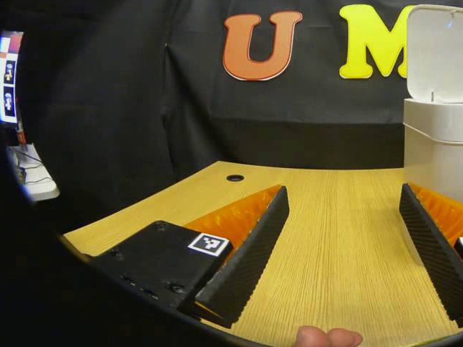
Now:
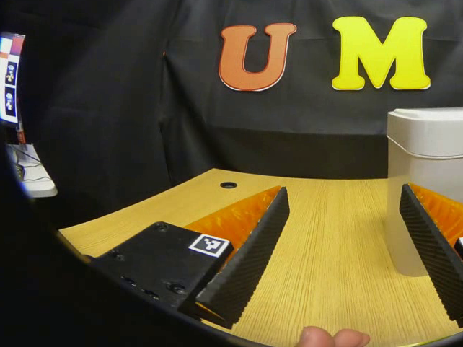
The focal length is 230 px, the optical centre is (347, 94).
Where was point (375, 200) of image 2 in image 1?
[386, 192]
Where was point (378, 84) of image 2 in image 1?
[386, 72]
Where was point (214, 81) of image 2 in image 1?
[218, 72]
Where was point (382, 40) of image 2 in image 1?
[390, 28]
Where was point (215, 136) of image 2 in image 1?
[221, 128]
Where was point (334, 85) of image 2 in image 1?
[342, 73]
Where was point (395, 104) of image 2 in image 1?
[403, 93]
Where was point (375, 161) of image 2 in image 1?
[386, 151]
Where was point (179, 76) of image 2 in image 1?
[182, 67]
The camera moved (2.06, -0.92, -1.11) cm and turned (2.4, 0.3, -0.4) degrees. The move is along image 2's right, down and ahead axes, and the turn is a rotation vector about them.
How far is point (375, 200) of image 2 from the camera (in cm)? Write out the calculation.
In image 1: (386, 192)
Lens distortion: too large to triangulate
Estimated depth ≈ 50.7 cm
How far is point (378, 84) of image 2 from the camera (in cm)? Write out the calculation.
In image 1: (386, 72)
Lens distortion: small
With the camera's turn undone = (386, 72) rotated by (-2.4, -0.3, 0.4) degrees = (385, 82)
Parallax in x = 385 - 378 = 7 px, too small to triangulate
Estimated depth ≈ 72.2 cm
